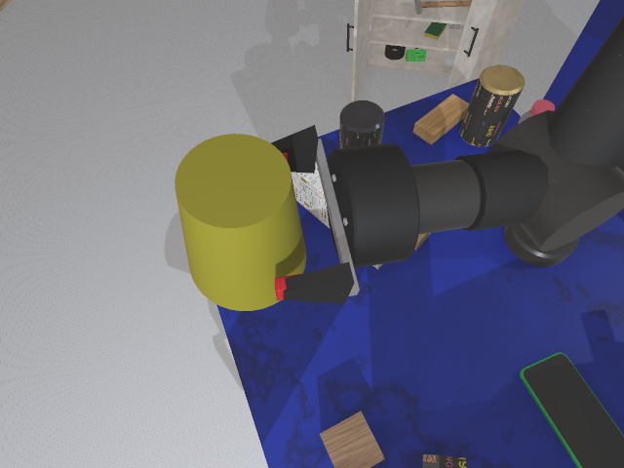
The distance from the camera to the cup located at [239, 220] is 20.3 cm.
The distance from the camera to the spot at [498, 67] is 60.7 cm.
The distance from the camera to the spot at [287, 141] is 27.6 cm.
